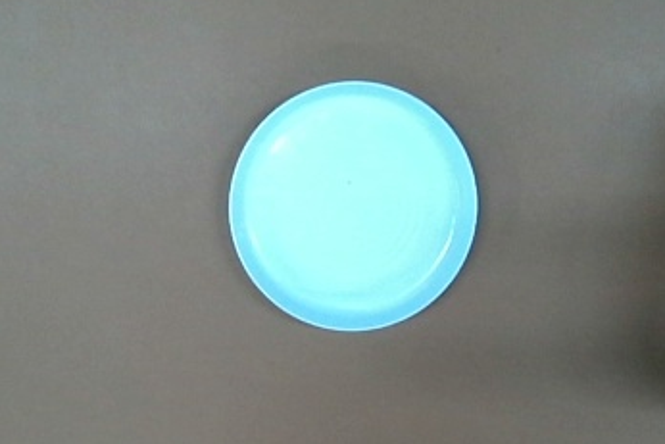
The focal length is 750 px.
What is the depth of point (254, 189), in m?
0.567
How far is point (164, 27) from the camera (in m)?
0.551
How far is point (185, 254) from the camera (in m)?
0.588
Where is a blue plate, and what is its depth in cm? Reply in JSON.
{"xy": [354, 183], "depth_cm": 56.7}
